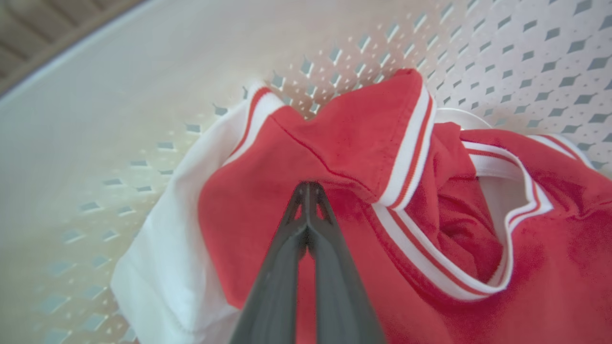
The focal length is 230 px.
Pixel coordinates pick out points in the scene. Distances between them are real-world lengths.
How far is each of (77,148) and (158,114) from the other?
0.028 meters

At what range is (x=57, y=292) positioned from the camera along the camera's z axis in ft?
0.271

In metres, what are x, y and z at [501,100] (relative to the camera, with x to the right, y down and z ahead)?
(0.130, -0.054, 0.150)

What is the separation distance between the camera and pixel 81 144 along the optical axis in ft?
0.242

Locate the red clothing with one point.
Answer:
[430, 239]

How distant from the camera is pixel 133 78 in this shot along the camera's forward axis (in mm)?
68

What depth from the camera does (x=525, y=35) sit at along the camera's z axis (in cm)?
11.1

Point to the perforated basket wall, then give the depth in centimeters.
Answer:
[143, 95], 7.5 centimeters

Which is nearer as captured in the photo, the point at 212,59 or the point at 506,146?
the point at 212,59

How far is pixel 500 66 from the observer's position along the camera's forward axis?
133 mm

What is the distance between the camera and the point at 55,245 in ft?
0.271

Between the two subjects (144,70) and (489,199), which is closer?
(144,70)

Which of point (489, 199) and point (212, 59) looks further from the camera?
point (489, 199)

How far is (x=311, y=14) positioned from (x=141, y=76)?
0.058 m

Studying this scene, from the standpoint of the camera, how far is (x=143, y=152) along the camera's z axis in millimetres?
93

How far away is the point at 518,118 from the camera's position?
14.9 cm

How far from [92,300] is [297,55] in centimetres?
13.7

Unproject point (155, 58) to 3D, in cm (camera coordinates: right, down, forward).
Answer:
(-4.5, -3.7, 6.7)
